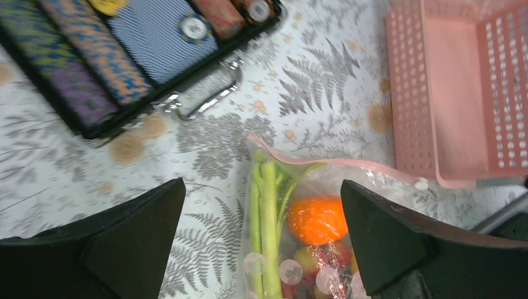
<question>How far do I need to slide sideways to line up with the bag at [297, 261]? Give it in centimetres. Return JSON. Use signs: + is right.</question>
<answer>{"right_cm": 4}</answer>
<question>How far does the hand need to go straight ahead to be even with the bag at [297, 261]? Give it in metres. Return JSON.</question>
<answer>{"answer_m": 0.02}</answer>
